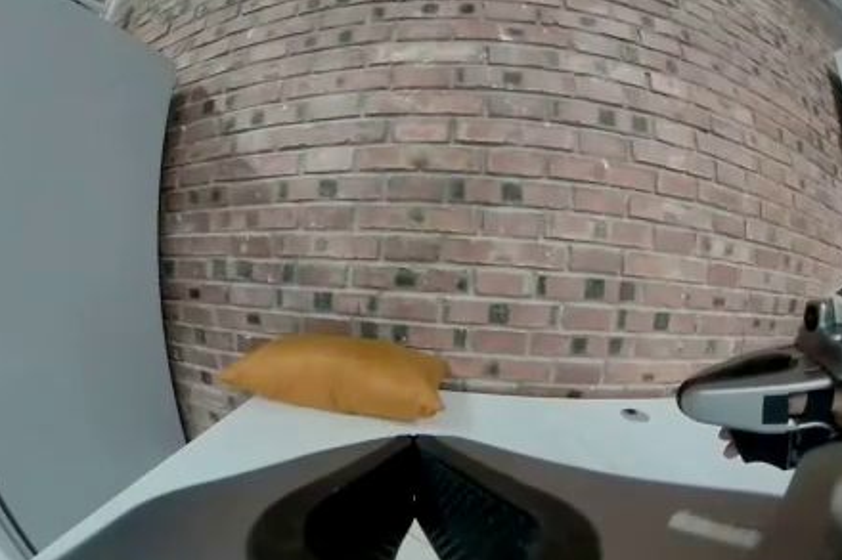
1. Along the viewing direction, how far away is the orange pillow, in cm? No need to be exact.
about 42cm
